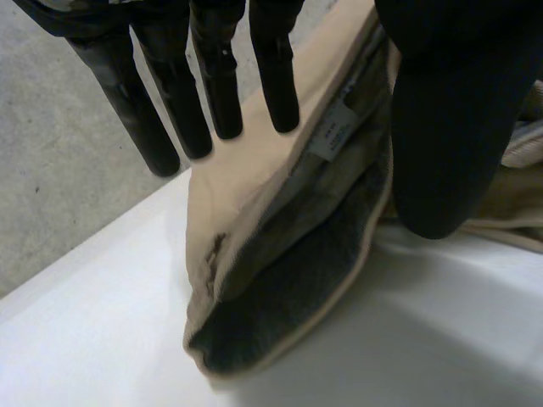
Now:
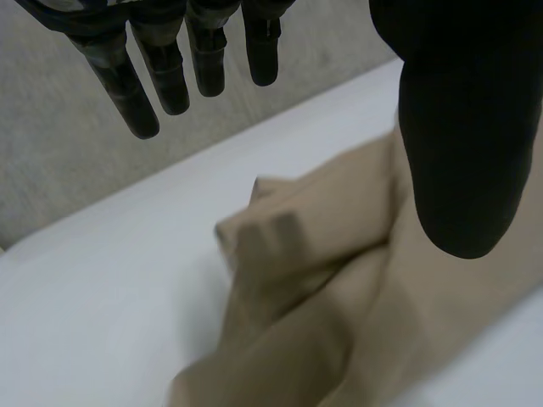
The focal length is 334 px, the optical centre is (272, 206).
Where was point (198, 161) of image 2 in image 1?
[118, 228]
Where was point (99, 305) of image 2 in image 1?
out of view
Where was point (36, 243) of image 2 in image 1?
out of view
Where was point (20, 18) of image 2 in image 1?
out of view
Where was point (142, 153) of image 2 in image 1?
[37, 232]
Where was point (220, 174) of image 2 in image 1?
[143, 241]
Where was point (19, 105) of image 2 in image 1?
out of view
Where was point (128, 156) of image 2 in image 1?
[16, 241]
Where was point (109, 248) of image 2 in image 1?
out of view
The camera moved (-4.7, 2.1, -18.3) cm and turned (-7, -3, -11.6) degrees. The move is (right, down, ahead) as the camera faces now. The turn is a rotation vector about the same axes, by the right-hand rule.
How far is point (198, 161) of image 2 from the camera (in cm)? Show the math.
In image 1: (118, 228)
Lens distortion: small
Corrected for the turn = (118, 228) rotated by (7, 3, 11.6) degrees = (141, 158)
Disparity in x = 141 - 198 = -57 px
Pixels from centre = 141 - 272 = -131 px
Depth = (focal length * move right - pixels from centre * move ahead) / disparity = (334 * (-4.7) - (-131) * (-18.3)) / (-57) = (-1569.8 - 2397.3) / (-57) = -3967.1 / (-57) = 69.6 cm
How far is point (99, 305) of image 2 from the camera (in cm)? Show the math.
In image 1: out of view, so can't triangulate
Estimated depth: about 42.7 cm
